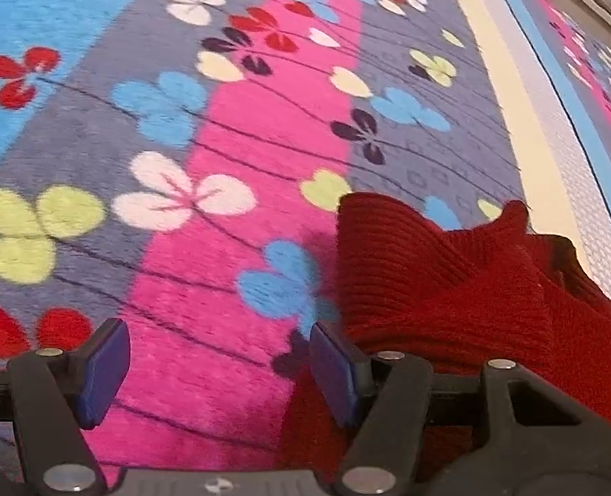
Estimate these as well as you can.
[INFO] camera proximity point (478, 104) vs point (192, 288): point (192, 288)
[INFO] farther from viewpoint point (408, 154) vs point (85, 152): point (408, 154)
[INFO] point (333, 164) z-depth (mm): 369
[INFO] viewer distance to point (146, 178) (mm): 278
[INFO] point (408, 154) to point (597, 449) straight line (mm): 379
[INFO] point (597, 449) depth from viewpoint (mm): 66
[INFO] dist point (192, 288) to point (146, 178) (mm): 72
